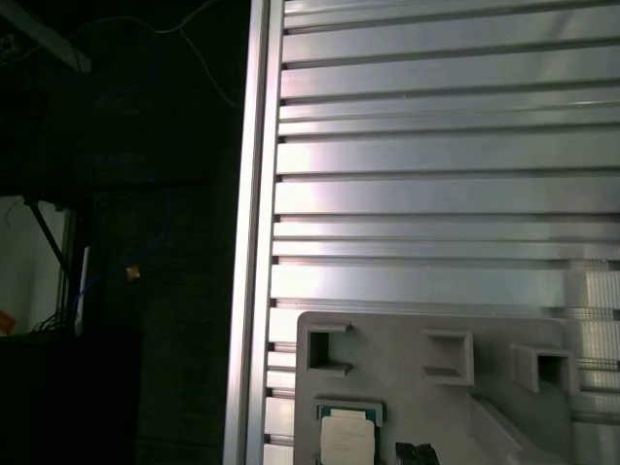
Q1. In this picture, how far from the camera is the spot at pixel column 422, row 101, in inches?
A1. about 13.7 inches

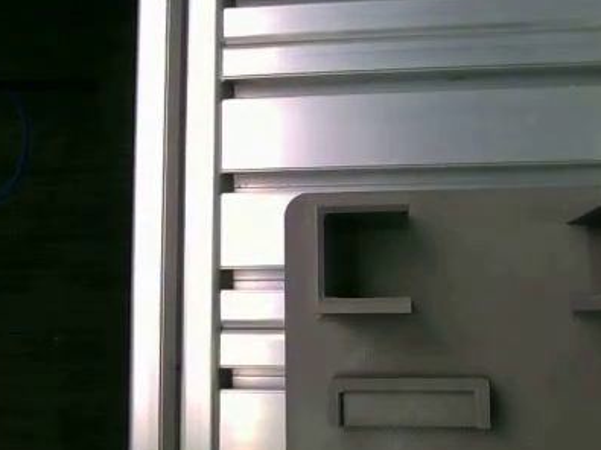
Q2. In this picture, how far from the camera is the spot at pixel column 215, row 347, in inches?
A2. about 9.3 inches

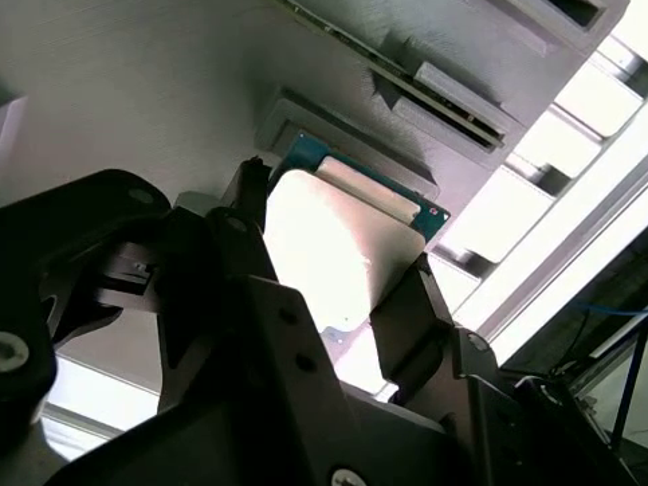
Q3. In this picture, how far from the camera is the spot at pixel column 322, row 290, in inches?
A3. about 5.9 inches

